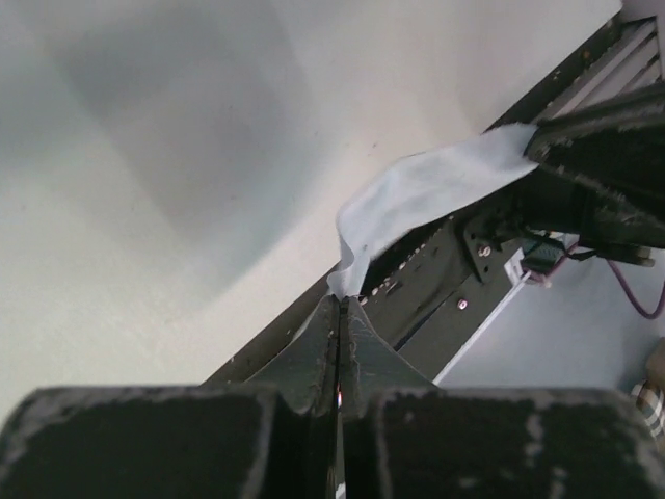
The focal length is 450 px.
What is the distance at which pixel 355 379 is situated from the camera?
80 mm

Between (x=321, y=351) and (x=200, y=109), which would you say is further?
(x=200, y=109)

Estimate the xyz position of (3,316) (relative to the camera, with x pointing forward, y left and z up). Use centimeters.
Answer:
(23.4, 17.0, -3.5)

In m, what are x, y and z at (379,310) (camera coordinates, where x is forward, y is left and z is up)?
(0.367, -0.039, -0.050)

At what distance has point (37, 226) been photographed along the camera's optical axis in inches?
9.29

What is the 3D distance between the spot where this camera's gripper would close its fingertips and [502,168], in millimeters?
88

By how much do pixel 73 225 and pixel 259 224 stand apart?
10.9 cm

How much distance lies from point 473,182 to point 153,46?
0.633ft

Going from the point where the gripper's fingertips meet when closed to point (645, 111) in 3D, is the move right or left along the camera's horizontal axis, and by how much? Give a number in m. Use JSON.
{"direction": "right", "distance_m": 0.099}

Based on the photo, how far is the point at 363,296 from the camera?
361 mm

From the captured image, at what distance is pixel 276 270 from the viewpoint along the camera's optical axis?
316mm

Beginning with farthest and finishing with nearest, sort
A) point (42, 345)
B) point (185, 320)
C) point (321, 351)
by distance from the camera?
point (185, 320)
point (42, 345)
point (321, 351)

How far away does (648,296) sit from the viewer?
25.88 inches

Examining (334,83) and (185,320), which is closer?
(185,320)

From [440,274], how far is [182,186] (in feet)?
0.77

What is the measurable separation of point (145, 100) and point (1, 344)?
151 millimetres

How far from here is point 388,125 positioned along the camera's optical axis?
0.35 m

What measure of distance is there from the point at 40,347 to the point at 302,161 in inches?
7.57

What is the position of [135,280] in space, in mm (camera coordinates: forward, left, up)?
(266, 116, -18)

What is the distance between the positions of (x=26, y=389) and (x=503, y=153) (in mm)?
269

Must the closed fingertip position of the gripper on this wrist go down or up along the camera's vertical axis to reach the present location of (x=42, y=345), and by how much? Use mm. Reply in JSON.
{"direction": "down", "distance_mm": 34}

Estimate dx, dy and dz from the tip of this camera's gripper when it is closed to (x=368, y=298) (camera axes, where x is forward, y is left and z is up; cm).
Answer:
(21.1, -2.6, -2.2)

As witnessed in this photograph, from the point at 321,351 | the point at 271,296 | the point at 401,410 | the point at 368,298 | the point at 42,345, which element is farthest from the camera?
the point at 368,298

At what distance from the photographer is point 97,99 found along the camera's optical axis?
9.48 inches

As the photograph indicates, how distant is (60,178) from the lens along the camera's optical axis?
23.8cm

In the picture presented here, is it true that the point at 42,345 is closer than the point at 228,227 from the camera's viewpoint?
Yes

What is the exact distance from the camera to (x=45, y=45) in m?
0.23
